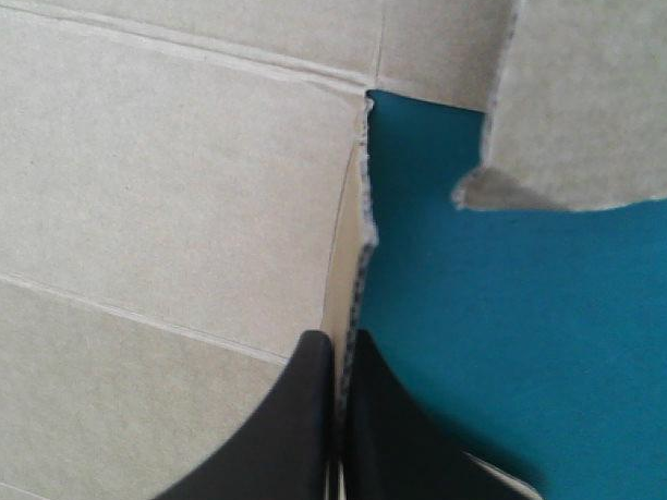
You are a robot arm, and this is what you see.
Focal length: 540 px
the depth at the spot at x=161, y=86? 16.2 centimetres
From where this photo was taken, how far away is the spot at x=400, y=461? 7.2 centimetres
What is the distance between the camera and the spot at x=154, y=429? 24.8 centimetres
